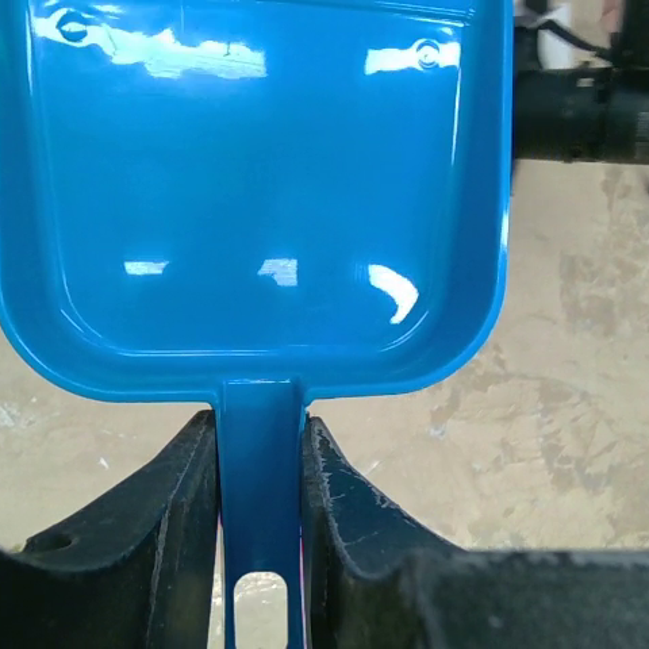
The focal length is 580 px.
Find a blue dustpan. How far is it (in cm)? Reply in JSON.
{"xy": [248, 149], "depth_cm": 14.3}
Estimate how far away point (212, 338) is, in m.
0.146
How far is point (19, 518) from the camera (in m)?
0.346
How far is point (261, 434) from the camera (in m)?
0.132
